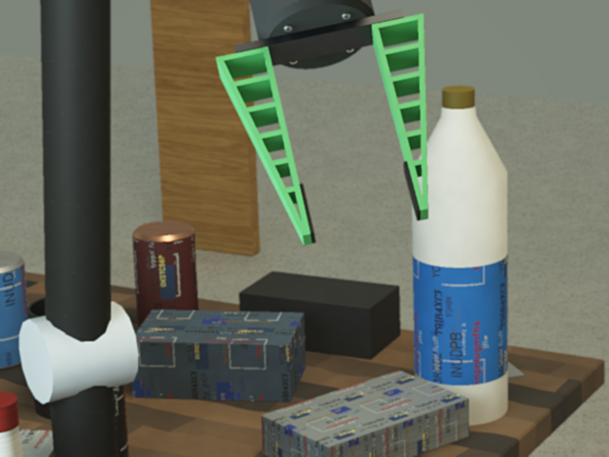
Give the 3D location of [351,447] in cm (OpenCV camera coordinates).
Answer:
(4.1, 18.9, 156.1)

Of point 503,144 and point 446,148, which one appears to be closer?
point 446,148

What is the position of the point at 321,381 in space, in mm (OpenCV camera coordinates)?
(17, 153, 1802)

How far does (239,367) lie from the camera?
174.8 centimetres

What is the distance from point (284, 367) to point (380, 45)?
754 mm

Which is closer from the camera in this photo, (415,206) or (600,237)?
(415,206)

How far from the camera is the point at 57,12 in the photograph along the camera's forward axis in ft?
4.123

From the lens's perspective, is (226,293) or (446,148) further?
(226,293)

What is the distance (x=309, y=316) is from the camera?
1872 millimetres

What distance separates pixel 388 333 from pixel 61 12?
73.3 cm

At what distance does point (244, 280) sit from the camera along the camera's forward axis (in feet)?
14.298

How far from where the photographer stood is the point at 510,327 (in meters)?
3.970

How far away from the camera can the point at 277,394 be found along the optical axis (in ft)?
5.742

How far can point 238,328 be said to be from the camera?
1.781 meters

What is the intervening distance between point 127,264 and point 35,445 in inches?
112.57

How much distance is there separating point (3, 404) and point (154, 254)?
2.430 feet

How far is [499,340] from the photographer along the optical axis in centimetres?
167.3
